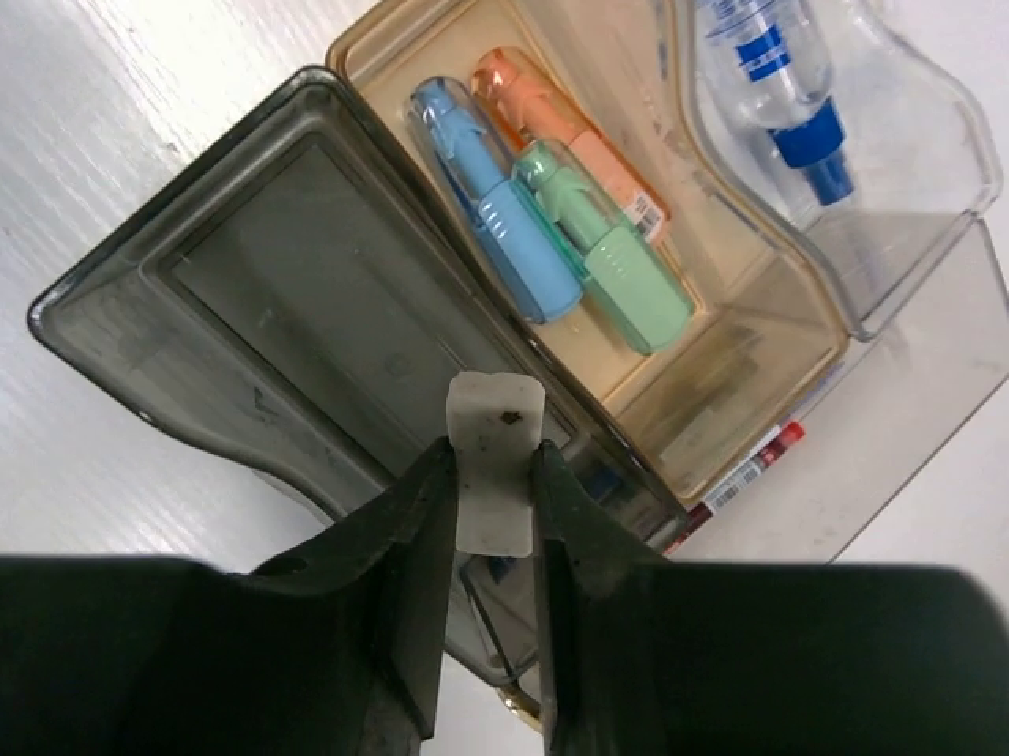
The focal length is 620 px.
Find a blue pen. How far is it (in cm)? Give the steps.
Position in the image: (524, 244)
Edge pixels: (423, 82), (565, 312)
Apparent span = sqrt((565 - 423)^2 + (312 - 82)^2) = 270 px
Actual span: about 8.5 cm
Distance from the camera = focal length * actual span / apparent span = 620 * 8.5 / 270 = 19.5 cm
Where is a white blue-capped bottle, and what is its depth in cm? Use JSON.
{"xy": [765, 62], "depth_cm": 20.1}
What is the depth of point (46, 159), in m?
0.163
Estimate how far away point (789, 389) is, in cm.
20.4
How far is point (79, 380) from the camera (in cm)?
18.0
